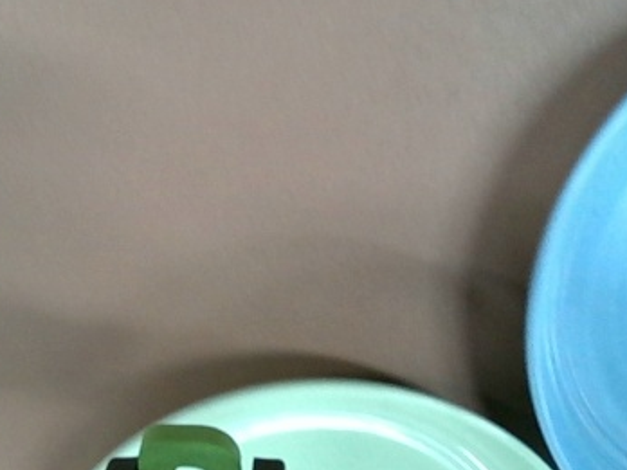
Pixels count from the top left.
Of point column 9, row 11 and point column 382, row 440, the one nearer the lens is point column 9, row 11.
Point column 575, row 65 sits 22 centimeters from the camera.
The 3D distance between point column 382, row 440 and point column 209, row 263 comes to 8 centimeters.
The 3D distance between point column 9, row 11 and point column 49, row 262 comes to 8 centimeters.
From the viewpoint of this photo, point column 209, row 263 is 23 centimeters away.
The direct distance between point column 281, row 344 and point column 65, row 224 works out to 8 centimeters.
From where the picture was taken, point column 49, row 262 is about 22 centimeters away.
